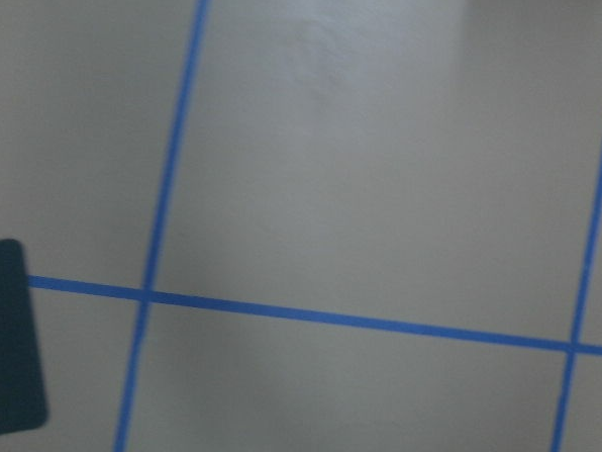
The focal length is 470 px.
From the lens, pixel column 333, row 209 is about 0.413 metres away.
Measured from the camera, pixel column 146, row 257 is 0.402 metres away.
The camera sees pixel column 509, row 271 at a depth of 0.430 metres.
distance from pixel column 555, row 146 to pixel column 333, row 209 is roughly 0.214 metres
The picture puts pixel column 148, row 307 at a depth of 0.404 metres.
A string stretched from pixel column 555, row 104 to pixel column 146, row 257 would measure 0.392 metres.
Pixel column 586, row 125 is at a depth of 0.429 metres.
